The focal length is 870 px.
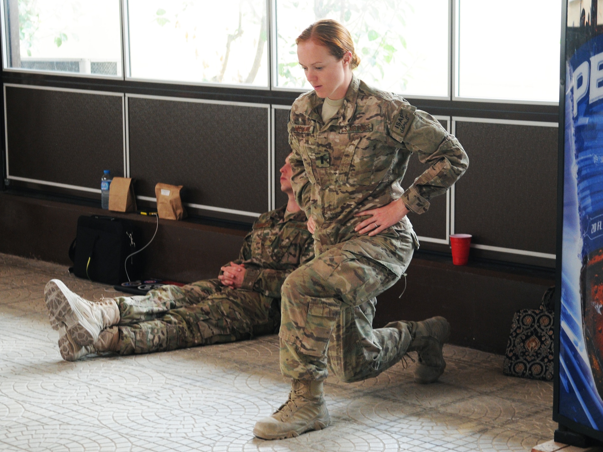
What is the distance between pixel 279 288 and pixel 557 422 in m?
1.90

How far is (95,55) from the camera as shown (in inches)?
274

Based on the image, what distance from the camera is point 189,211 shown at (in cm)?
646

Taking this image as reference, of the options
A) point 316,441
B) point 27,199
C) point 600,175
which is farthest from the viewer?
point 27,199

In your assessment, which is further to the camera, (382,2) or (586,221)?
(382,2)

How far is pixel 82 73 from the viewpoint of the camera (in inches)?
277

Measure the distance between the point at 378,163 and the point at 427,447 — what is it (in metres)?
1.14

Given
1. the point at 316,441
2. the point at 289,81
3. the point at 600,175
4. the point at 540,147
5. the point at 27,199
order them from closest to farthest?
the point at 600,175 → the point at 316,441 → the point at 540,147 → the point at 289,81 → the point at 27,199

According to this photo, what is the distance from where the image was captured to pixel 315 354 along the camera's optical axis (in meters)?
3.35

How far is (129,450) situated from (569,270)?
1750 mm

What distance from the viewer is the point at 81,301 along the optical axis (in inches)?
173

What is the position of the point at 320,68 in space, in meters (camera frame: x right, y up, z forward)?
(0.07, 0.63, 3.45)

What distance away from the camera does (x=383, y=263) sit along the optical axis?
3.46 m

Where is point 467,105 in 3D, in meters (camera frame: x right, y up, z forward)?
(0.93, 0.67, 4.84)

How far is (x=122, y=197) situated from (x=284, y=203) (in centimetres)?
150

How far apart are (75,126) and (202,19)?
1.59 meters

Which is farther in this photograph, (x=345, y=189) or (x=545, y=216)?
(x=545, y=216)

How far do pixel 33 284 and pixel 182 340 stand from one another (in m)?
2.03

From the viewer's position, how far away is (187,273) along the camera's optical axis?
20.3 feet

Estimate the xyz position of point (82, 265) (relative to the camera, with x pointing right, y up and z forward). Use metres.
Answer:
(-1.62, -0.30, 6.43)

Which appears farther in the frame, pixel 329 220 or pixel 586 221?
pixel 329 220

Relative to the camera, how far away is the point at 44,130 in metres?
7.42

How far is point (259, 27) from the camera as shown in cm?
596
